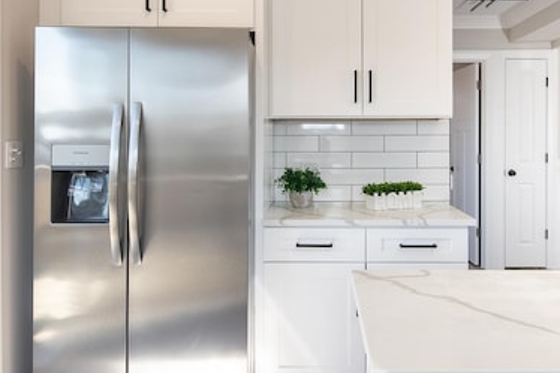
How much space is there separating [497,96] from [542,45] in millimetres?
702

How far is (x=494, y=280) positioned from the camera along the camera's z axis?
129cm

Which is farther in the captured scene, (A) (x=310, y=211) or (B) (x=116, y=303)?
(A) (x=310, y=211)

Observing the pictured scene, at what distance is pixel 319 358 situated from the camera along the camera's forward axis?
2411 millimetres

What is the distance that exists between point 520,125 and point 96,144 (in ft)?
13.2

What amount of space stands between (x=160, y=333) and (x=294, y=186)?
40.0 inches

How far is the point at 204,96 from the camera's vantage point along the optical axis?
2028 mm

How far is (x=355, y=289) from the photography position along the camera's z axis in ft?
4.12

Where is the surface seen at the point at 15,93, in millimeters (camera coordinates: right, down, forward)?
(-1164, -424, 2193)

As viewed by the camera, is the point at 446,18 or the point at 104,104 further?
the point at 446,18

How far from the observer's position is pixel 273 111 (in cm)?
257

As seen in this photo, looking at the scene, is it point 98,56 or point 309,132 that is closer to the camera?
point 98,56

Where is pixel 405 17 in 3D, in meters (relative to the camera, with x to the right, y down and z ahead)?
(0.70, -0.94, 2.45)

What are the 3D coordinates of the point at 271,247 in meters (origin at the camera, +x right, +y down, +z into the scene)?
(-0.03, 0.29, 2.38)

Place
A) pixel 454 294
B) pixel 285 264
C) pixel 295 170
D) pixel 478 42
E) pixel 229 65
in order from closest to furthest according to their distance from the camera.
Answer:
pixel 454 294 → pixel 229 65 → pixel 285 264 → pixel 295 170 → pixel 478 42

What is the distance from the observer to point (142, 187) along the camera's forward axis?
208cm

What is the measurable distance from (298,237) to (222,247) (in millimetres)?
420

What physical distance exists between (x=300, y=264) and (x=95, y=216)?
957 mm

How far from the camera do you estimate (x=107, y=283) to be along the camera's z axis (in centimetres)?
216

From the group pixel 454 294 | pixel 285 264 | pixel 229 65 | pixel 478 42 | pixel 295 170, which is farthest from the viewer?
pixel 478 42

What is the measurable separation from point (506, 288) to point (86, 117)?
1.75m

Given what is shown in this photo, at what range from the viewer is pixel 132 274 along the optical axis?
2.15 m

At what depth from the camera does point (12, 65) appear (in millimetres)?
2163
